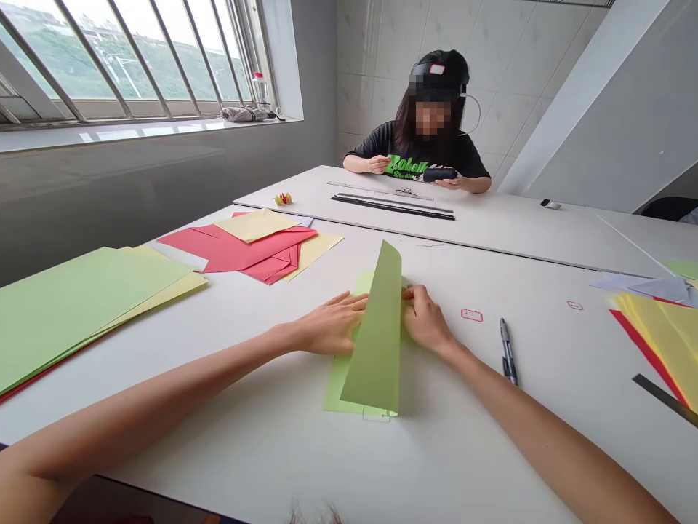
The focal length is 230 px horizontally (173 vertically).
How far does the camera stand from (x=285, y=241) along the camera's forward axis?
551 millimetres

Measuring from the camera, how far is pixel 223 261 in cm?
50.1

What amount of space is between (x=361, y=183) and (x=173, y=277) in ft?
2.353

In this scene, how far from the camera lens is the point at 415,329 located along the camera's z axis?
1.013ft

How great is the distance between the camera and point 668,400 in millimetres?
260

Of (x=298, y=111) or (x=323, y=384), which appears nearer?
(x=323, y=384)

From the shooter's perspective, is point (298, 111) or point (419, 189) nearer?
point (419, 189)

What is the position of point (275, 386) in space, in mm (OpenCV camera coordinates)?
(-84, 197, 290)

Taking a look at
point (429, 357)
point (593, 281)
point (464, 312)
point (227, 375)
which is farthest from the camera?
point (593, 281)

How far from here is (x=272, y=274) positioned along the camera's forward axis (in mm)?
468

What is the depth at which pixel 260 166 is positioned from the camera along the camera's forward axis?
46.28 inches

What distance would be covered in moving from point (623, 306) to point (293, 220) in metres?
0.795

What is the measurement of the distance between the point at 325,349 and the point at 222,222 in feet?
1.674

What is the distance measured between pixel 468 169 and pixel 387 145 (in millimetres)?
368

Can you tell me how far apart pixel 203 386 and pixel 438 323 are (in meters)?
0.285

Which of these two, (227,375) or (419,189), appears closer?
(227,375)

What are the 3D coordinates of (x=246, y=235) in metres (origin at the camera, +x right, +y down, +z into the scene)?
(-0.227, -0.080, 0.568)

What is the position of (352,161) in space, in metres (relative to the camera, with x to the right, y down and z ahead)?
(0.024, -0.565, 0.979)

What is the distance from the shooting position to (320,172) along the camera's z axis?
988 millimetres

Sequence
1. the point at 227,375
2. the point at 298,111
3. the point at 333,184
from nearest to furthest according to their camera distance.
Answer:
the point at 227,375 → the point at 333,184 → the point at 298,111

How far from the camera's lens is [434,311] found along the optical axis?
32.0cm

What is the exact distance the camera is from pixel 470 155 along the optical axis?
88.0 centimetres

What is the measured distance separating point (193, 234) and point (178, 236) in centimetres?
3.1
